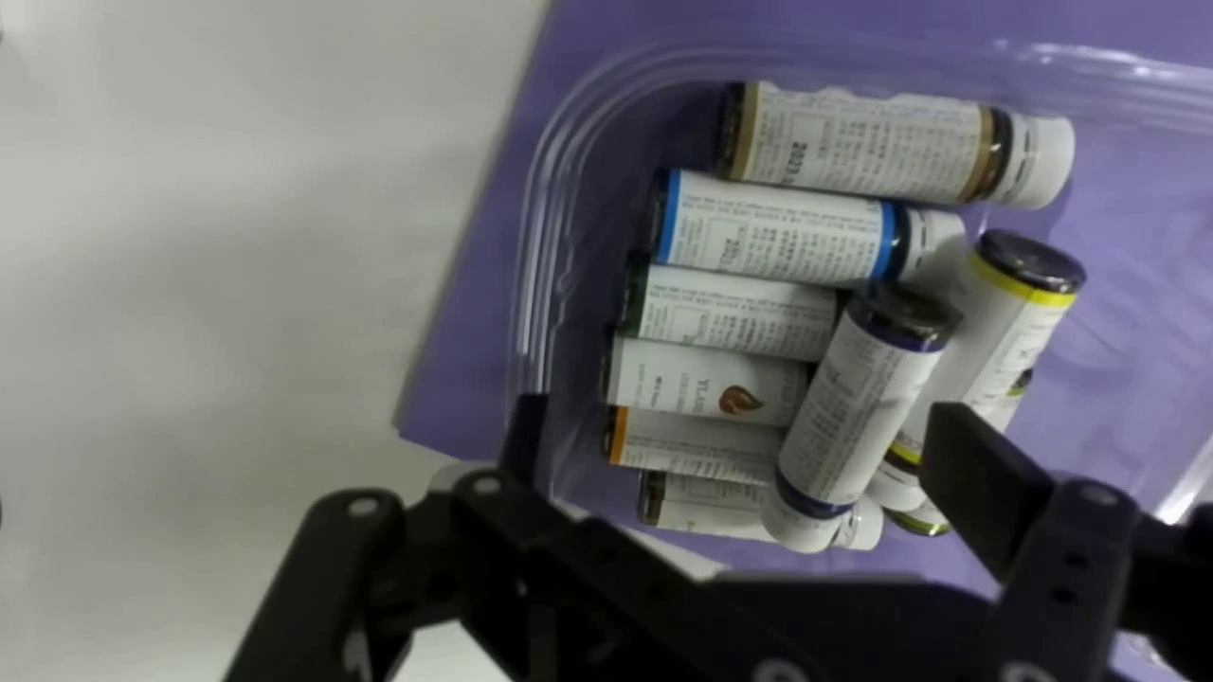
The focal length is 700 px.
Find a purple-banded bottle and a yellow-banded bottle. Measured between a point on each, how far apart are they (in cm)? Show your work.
Purple-banded bottle: pixel (858, 408), depth ≈ 16.8 cm
Yellow-banded bottle: pixel (990, 342), depth ≈ 16.1 cm
Gap in the image plane ≈ 3.2 cm
Depth gap = 16.8 − 16.1 = 0.7 cm
Distance = √(gap in the image plane² + depth gap²) = √(3.2² + 0.7²) = 3.3 cm
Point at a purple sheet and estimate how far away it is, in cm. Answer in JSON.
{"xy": [464, 379], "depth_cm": 23.6}
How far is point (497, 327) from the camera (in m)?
0.22
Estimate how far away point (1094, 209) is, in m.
0.18
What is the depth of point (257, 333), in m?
0.23
